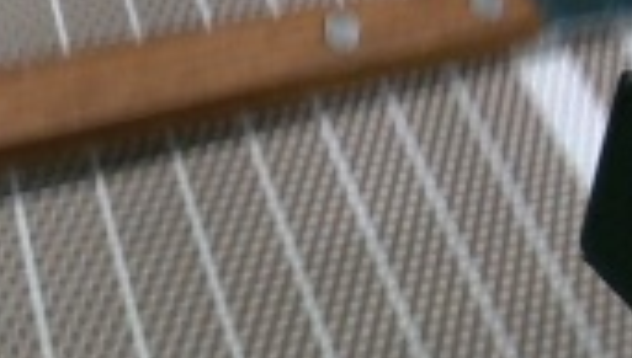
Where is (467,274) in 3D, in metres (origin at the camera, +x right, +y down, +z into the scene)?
(0.022, 0.014, 0.129)

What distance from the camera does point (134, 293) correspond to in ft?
0.374

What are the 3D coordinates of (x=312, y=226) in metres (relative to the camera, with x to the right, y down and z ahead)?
(-0.001, 0.007, 0.126)

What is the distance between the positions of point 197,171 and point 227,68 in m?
0.017

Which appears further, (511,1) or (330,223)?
(511,1)

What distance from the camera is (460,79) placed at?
0.477 ft

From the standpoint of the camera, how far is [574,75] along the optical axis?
0.152m

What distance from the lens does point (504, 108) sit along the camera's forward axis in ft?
0.475

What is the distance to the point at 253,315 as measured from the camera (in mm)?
118

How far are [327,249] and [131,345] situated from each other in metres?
0.033

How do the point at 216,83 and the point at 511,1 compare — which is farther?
the point at 511,1

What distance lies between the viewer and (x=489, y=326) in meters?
0.127

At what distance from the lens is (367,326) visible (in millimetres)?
122

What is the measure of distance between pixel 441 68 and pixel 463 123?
0.036 ft

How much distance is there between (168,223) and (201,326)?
16 mm

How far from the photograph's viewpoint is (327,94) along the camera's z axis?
13.6 centimetres

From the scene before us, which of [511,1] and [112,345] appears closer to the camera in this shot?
[112,345]

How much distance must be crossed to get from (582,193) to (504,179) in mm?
13

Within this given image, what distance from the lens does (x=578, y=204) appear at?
140 mm

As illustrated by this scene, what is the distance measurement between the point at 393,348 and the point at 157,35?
0.058m

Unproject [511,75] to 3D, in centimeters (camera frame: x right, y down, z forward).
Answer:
(3.3, -1.8, 14.8)
